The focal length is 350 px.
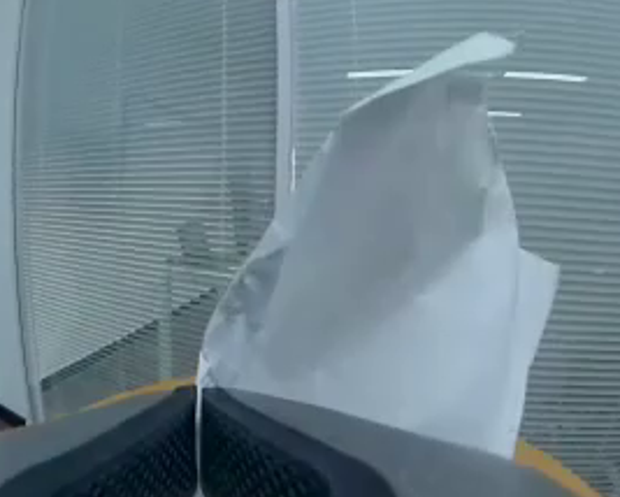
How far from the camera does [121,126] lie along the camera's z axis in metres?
0.97

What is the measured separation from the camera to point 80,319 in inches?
44.44

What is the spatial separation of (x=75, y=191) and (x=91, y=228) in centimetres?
15.7

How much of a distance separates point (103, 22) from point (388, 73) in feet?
3.16

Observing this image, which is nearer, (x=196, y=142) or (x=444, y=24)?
(x=444, y=24)

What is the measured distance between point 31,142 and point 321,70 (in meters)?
1.15

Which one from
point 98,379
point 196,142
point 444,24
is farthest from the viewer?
point 98,379

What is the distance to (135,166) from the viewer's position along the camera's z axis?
98.1cm

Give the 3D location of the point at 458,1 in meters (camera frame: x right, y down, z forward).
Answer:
(0.407, -0.587, 0.770)

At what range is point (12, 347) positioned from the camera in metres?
1.23

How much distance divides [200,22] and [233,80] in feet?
0.73

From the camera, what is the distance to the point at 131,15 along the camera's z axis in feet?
2.94

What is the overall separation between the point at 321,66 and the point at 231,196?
1.394 feet

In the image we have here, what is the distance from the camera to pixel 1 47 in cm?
98.5

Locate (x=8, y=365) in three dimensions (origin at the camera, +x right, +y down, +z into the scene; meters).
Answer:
(-1.371, 0.618, 1.226)

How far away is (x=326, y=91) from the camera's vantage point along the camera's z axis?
86.9 centimetres

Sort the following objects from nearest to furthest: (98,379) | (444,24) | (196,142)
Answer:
(444,24) → (196,142) → (98,379)

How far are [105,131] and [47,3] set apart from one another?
2.295 ft

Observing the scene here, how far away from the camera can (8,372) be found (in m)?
1.23

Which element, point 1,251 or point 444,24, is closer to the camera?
point 444,24

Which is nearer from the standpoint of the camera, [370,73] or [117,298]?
[370,73]

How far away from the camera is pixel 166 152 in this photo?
95.5 cm

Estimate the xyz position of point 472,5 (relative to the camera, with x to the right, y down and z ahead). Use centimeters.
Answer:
(43.9, -57.2, 76.7)
